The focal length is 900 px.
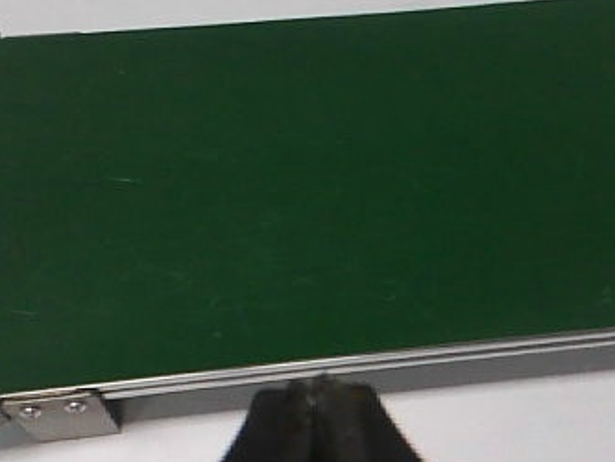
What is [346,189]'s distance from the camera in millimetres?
356

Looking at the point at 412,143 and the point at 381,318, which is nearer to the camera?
the point at 381,318

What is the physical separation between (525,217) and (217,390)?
0.15m

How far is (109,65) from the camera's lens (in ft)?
1.22

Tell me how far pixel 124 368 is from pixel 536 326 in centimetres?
15.2

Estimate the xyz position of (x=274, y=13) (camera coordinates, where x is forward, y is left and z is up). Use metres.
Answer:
(0.469, 0.017, 0.112)

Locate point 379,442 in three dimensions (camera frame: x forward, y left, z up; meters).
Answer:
(0.097, -0.008, -0.023)

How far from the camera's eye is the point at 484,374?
0.40 meters

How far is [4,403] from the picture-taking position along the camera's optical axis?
31.8 cm

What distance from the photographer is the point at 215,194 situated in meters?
0.35

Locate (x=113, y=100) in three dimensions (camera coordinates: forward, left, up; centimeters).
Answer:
(36.6, 7.8, 5.3)

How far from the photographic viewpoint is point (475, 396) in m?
0.40

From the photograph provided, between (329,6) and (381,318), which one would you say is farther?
(329,6)

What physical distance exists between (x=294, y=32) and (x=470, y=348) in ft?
0.49

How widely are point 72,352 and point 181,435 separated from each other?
0.261ft

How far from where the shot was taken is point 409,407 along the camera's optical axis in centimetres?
39.4

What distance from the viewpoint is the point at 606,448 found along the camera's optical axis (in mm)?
391

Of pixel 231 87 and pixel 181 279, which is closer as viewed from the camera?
pixel 181 279

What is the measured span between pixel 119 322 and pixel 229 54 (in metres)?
0.12

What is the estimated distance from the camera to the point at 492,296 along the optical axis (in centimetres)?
34.1

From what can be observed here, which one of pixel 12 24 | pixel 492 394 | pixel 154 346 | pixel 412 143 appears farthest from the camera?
pixel 12 24

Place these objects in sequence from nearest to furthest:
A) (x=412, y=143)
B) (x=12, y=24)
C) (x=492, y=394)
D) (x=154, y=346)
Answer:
(x=154, y=346) → (x=412, y=143) → (x=492, y=394) → (x=12, y=24)
